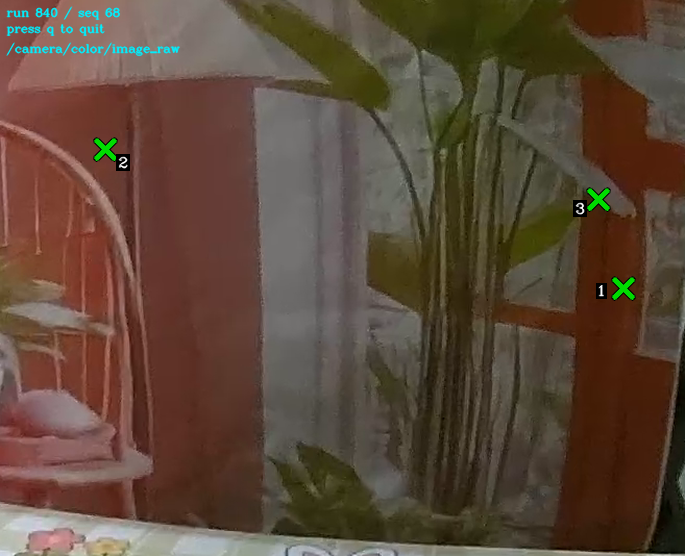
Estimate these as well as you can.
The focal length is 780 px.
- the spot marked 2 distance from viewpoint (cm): 67.0
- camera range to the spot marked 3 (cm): 66.0
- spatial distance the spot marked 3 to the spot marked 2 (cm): 43.0
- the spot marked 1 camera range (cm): 67.0
